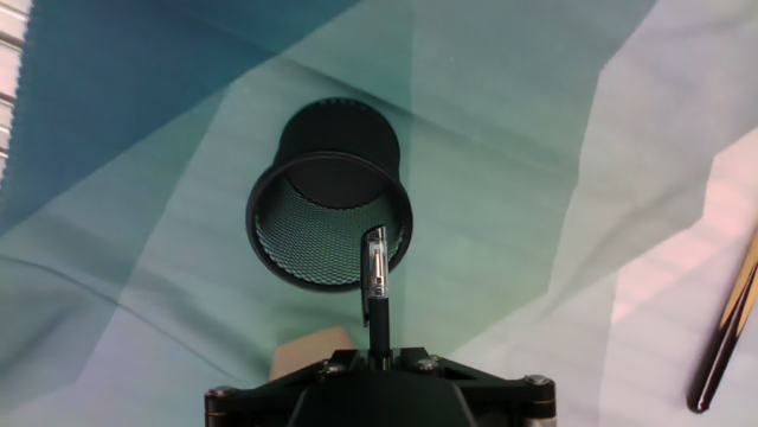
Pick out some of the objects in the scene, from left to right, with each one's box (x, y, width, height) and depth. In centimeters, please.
- black mesh pen holder: [246, 98, 166, 194]; 37.5 cm
- beige block: [270, 326, 84, 55]; 44.0 cm

